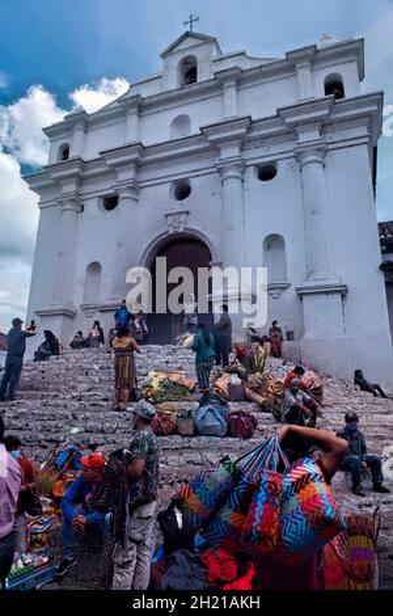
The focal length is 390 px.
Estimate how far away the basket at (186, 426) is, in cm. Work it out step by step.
Opposite edges: (186, 416), (186, 436)
Physical size ≈ 31.0 cm
Size in the image = 436 − 416 = 20 px
Distance from the camera = focal length × physical size / size in the image = 390 × 31.0 / 20 = 604.5 cm
